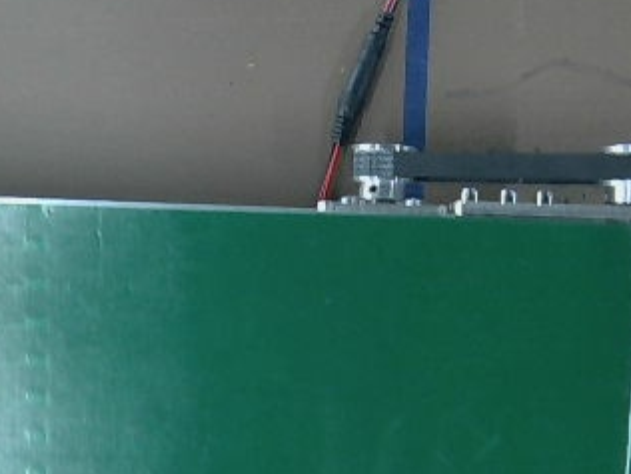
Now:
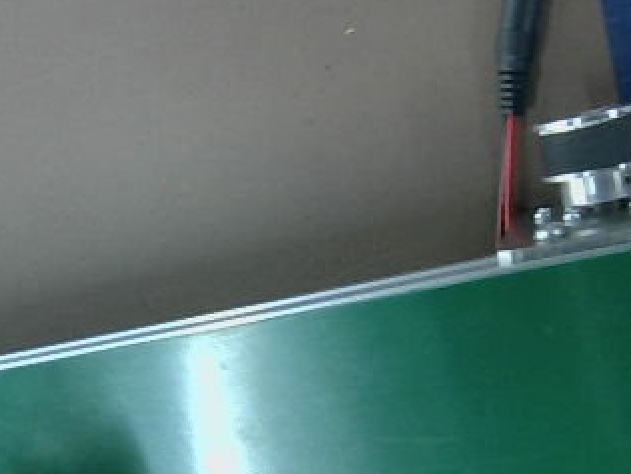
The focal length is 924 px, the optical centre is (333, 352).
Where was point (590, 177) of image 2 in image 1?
[377, 181]
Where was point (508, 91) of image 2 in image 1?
[339, 128]
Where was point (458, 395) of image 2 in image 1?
[274, 279]
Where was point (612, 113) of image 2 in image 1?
[398, 148]
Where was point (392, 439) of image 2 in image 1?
[227, 299]
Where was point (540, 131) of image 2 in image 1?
[356, 148]
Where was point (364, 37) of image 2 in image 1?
[259, 71]
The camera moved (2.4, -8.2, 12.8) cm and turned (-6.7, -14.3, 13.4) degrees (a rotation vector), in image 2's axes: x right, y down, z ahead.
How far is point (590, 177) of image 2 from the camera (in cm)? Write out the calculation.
Match in image 1: (377, 181)
Lens distortion: small
Corrected for the turn = (377, 181) rotated by (6.7, 14.3, -13.4) degrees = (561, 23)
Shift in y = 23 - 177 = -154 px
Pixels from centre = 23 - 352 = -329 px
Depth = (focal length · move down - pixels from centre · move ahead) / shift = (924 · (-8.2) - (-329) · 12.8) / (-154) = (-7576.8 - (-4211.2)) / (-154) = -3365.6 / (-154) = 21.9 cm
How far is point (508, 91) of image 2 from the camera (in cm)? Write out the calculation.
Match in image 1: (339, 128)
Lens distortion: small
Corrected for the turn = (339, 128) rotated by (6.7, 14.3, -13.4) degrees = (508, -20)
Shift in y = -20 - 91 = -111 px
Pixels from centre = -20 - 352 = -372 px
Depth = (focal length · move down - pixels from centre · move ahead) / shift = (924 · (-8.2) - (-372) · 12.8) / (-111) = (-7576.8 - (-4761.6)) / (-111) = -2815.2 / (-111) = 25.4 cm
